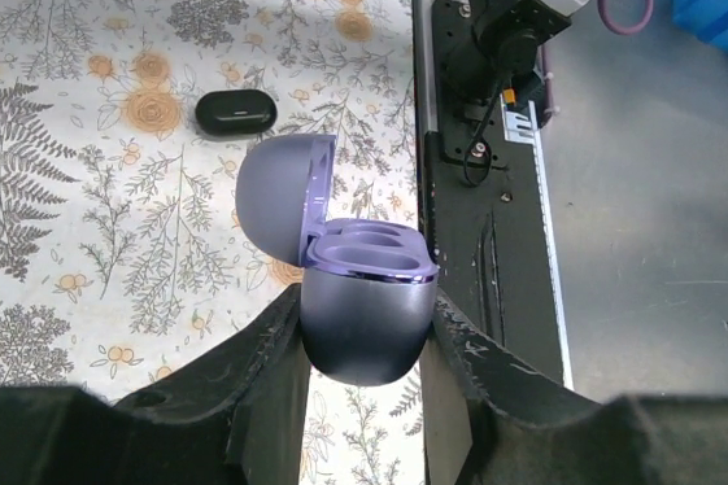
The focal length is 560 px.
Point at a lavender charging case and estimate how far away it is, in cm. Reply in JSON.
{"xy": [367, 285], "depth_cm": 10.5}
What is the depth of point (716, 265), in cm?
61.1
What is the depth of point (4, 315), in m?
0.367
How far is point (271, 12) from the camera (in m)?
0.531
